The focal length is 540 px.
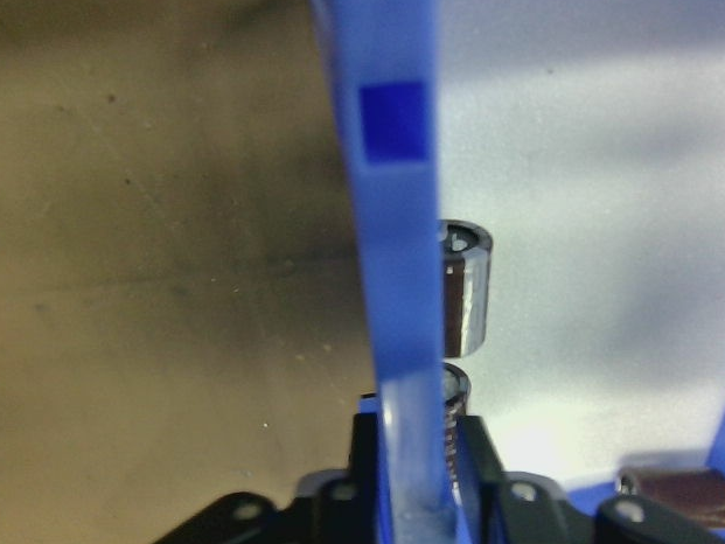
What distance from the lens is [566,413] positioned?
278mm

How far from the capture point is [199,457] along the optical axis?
0.913 ft

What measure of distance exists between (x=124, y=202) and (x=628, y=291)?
0.214m

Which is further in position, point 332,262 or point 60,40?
point 332,262

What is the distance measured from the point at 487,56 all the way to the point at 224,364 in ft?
0.560

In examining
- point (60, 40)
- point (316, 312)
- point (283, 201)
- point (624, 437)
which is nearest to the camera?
point (60, 40)

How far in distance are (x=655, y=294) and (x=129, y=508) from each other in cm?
28.8

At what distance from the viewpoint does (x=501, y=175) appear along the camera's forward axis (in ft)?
0.669

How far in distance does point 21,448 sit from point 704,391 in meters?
0.343

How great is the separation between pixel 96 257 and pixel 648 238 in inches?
8.92

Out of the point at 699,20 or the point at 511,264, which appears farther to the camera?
the point at 511,264

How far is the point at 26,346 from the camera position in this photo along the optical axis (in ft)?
0.765

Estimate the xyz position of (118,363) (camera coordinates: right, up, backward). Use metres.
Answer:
(-0.110, -0.041, -0.243)

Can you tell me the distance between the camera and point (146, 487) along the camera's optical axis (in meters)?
0.286

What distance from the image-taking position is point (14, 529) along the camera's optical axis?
11.49 inches

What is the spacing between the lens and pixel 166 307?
0.231m

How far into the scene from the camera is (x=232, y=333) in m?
0.242

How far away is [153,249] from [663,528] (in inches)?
7.53

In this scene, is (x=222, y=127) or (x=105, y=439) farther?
(x=105, y=439)

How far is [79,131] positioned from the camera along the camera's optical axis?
0.191 meters

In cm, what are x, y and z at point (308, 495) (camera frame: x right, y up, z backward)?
(-1.1, -4.6, -11.2)

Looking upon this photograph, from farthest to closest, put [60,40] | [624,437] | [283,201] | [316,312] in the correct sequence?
1. [624,437]
2. [316,312]
3. [283,201]
4. [60,40]

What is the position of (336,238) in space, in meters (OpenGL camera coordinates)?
(-0.011, 0.014, -0.223)
